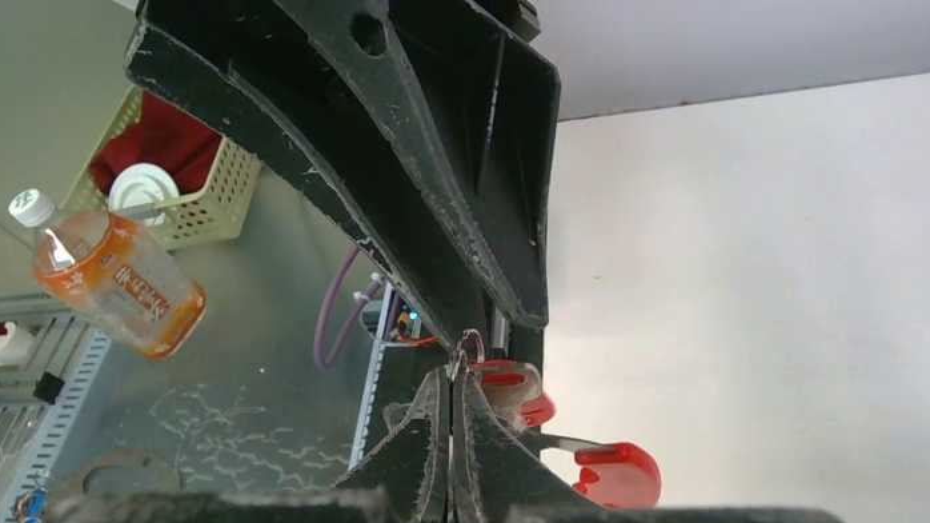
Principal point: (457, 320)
- quick one: x, y, z of the orange drink bottle from the camera in centimetres? axes x forward, y right, z up.
= (52.6, -32.3, 4.2)
